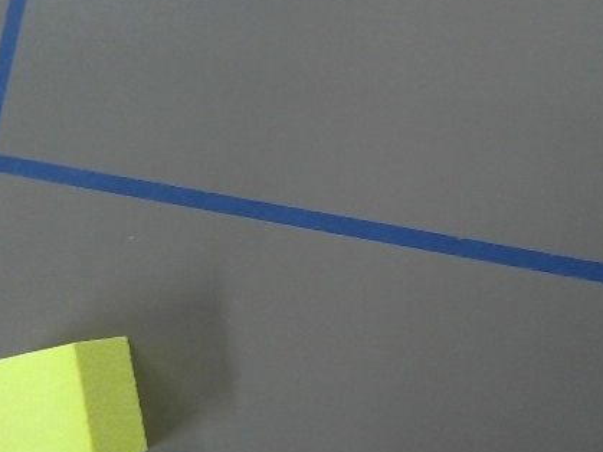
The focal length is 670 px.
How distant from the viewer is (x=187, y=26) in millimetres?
376

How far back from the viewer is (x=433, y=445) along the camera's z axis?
1.093 feet

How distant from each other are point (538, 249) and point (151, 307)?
205 mm

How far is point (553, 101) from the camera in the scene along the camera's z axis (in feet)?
1.124

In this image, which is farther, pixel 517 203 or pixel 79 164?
pixel 79 164

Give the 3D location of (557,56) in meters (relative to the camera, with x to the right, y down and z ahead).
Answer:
(0.135, -0.089, 0.345)

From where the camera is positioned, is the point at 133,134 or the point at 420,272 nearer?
the point at 420,272

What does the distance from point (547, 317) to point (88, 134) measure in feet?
0.869

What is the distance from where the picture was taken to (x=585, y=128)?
0.339m

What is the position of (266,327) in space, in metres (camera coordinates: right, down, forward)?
(-0.018, 0.053, 0.351)

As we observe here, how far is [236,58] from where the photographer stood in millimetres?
369

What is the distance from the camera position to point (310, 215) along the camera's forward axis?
1.162ft

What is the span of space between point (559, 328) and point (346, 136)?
0.484ft

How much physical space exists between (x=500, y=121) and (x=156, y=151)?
18.6cm

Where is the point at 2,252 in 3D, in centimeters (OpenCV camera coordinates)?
(-16.5, 1.5, 37.7)

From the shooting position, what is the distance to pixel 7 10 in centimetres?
39.2

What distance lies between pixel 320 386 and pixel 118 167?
16.1cm

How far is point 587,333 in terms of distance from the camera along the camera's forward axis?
328 mm

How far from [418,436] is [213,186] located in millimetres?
169

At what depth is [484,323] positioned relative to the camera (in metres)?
0.336
